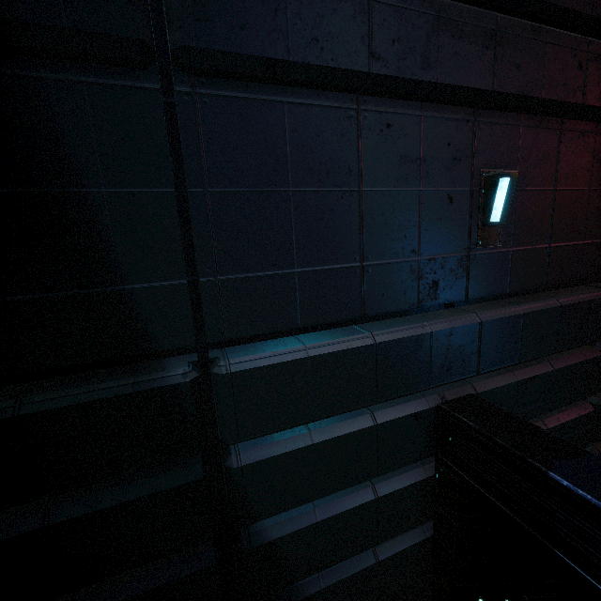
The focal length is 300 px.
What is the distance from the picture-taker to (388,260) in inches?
129

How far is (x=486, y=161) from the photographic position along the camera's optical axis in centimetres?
354

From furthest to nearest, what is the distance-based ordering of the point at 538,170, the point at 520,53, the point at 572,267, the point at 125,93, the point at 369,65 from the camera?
the point at 572,267 > the point at 538,170 > the point at 520,53 > the point at 369,65 > the point at 125,93

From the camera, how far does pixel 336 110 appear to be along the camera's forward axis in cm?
281

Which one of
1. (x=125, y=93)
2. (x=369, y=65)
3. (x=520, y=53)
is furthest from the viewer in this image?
(x=520, y=53)

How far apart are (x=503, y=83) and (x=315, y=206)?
2.46 m

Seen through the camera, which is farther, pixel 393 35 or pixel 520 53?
pixel 520 53

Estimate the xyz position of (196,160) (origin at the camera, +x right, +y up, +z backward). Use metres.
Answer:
(-0.85, 1.15, -2.47)

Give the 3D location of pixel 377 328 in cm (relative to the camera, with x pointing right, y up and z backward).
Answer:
(86, -31, -335)

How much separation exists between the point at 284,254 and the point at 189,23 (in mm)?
1797

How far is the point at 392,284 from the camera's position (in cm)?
336

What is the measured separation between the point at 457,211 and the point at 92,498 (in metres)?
4.56

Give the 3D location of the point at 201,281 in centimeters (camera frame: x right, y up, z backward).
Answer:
(-87, 17, -264)

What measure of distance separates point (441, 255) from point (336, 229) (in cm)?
141

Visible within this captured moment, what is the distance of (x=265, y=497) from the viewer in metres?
2.98

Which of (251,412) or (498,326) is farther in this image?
(498,326)

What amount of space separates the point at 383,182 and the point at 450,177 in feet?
2.94

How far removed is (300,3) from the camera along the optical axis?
92.8 inches

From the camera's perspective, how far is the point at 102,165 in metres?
2.26

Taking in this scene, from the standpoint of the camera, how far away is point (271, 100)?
2600 mm

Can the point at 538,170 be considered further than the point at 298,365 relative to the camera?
Yes

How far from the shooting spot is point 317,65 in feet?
8.14

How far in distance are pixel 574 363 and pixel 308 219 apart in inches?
182
